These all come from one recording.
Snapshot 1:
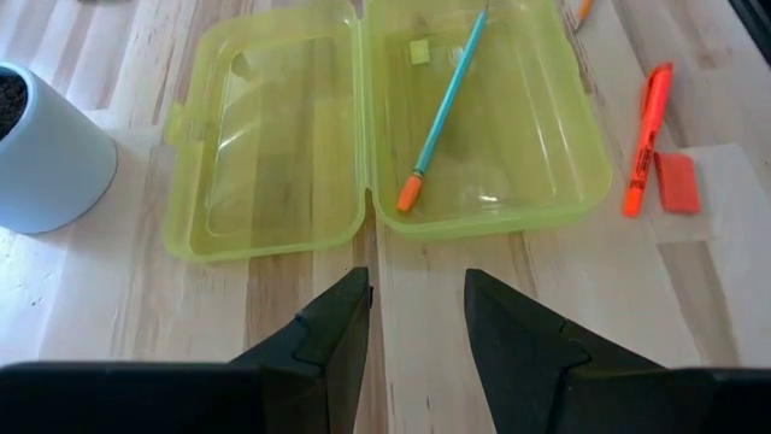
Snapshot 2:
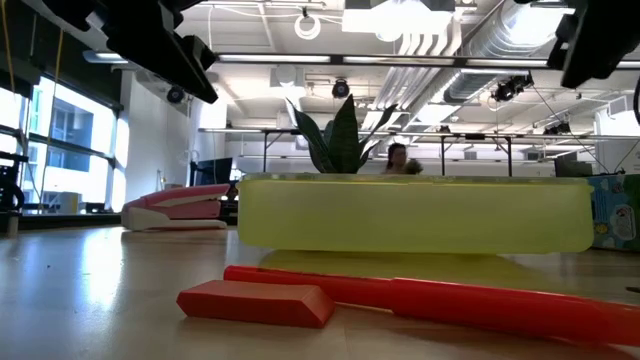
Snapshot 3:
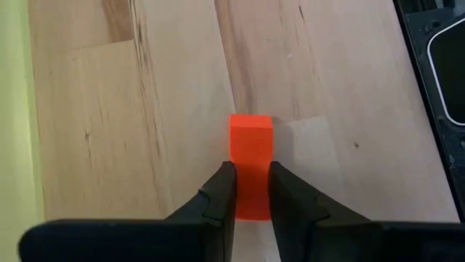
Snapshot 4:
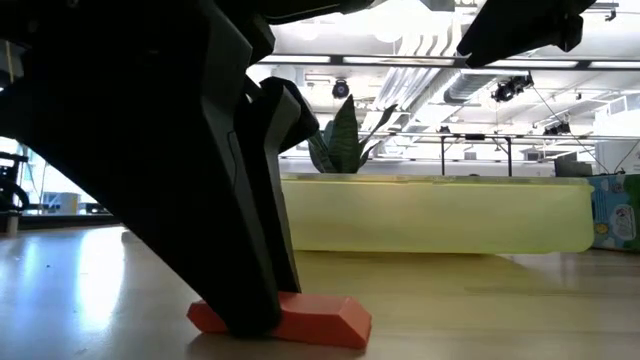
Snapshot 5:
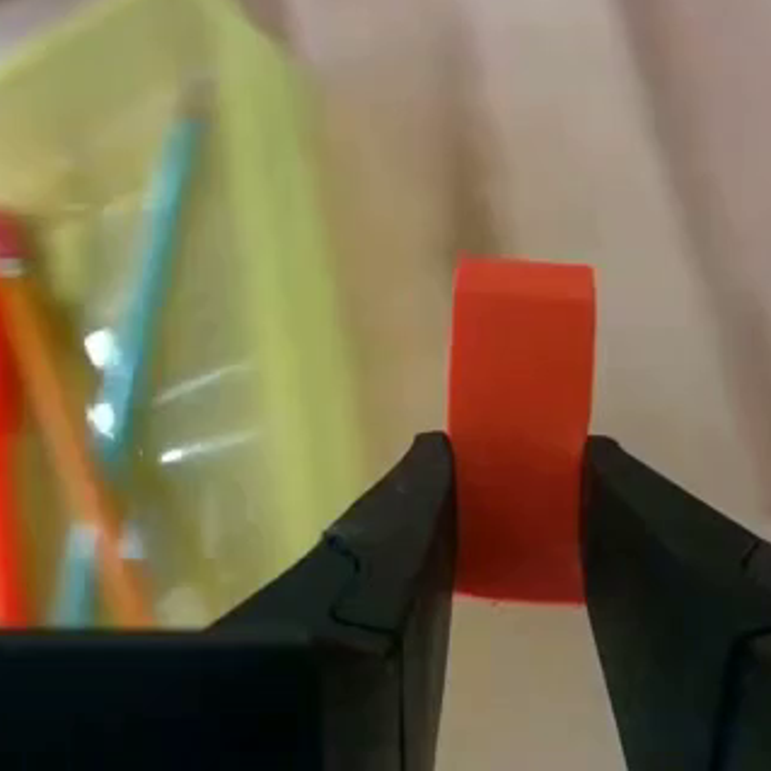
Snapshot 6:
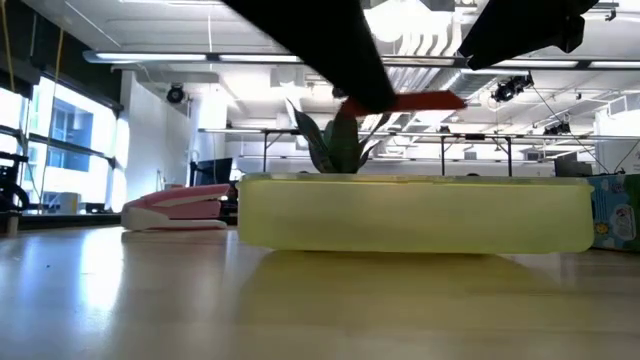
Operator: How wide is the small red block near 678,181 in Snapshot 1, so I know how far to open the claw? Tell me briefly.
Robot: The small red block near 678,181 in Snapshot 1 is roughly 24 millimeters across.
